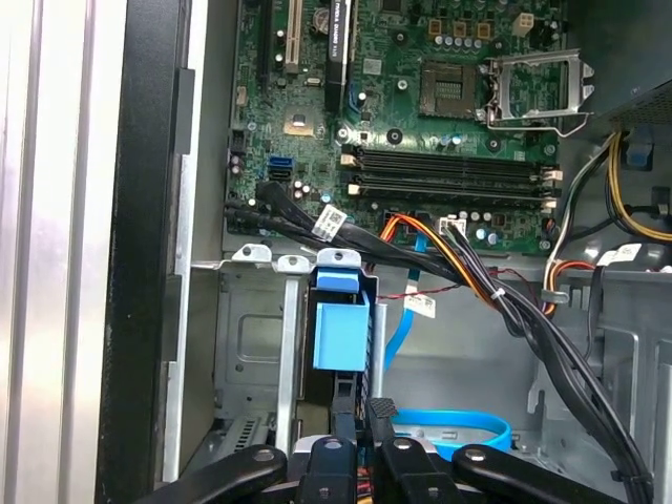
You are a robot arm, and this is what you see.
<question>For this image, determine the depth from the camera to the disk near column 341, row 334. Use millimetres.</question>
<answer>165</answer>
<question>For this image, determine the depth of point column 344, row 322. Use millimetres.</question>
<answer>165</answer>
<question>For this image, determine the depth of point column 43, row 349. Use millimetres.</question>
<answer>315</answer>
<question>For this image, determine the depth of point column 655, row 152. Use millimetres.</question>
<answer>325</answer>
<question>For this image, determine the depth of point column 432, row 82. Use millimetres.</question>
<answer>309</answer>
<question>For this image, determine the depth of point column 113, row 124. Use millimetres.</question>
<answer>320</answer>
